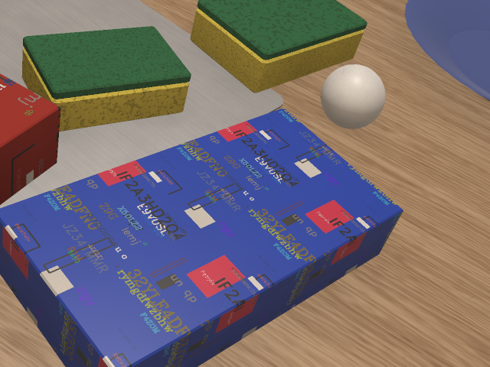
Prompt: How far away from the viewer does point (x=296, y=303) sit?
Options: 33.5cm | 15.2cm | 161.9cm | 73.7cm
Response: 33.5cm

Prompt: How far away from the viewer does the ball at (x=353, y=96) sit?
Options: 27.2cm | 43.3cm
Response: 43.3cm

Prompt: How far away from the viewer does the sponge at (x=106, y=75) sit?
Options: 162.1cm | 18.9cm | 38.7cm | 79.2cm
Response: 38.7cm

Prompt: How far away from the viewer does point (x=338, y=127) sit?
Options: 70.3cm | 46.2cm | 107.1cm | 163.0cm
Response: 46.2cm

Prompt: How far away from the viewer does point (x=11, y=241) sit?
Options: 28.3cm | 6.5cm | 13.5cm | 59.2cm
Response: 28.3cm

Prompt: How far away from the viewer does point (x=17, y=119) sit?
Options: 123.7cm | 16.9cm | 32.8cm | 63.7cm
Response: 32.8cm

